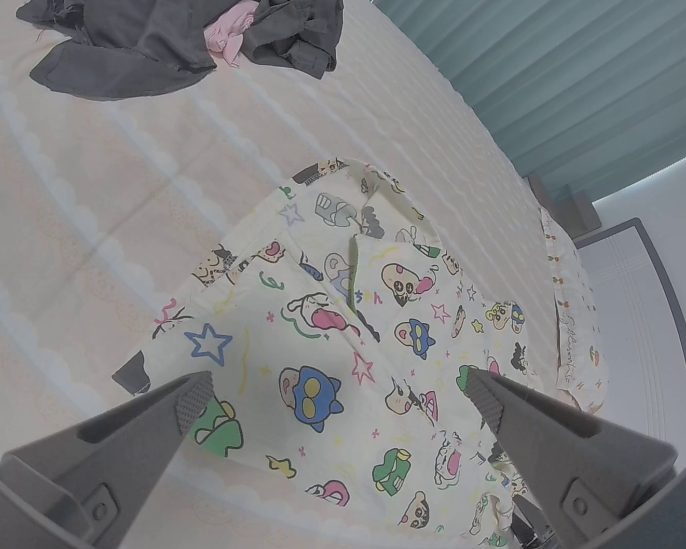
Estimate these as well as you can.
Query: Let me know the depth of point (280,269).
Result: About 21.4 centimeters from the camera.
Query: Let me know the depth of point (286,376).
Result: About 17.6 centimeters from the camera.
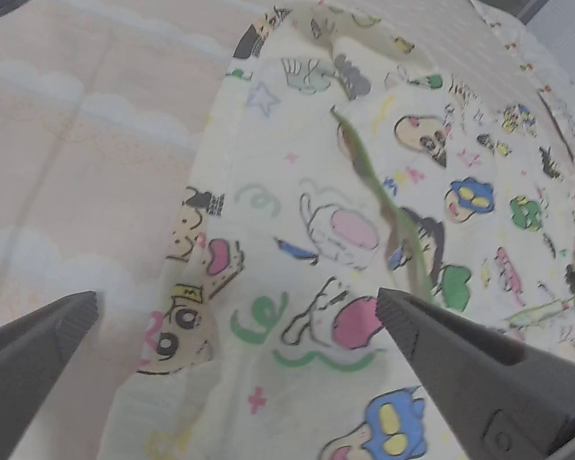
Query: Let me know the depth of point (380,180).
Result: About 16.3 centimeters from the camera.
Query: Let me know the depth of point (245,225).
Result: About 13.3 centimeters from the camera.
